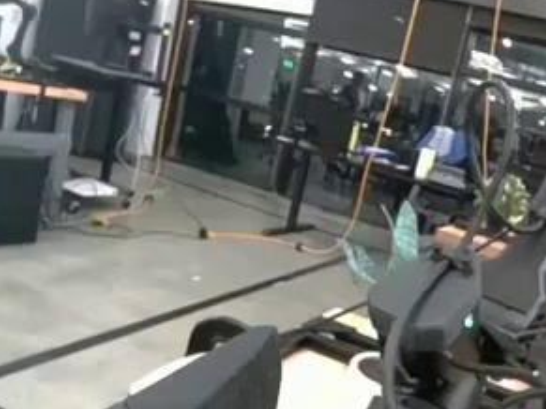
### The surface at (293, 6) and the surface at (443, 158): which one is nearer to the camera?
the surface at (443, 158)

### Depth to the surface at (304, 115), please.
5.0 meters

### i need the depth for the surface at (381, 162)
4.6 meters

### Depth of the surface at (252, 272) from the viewer?
4.3 meters

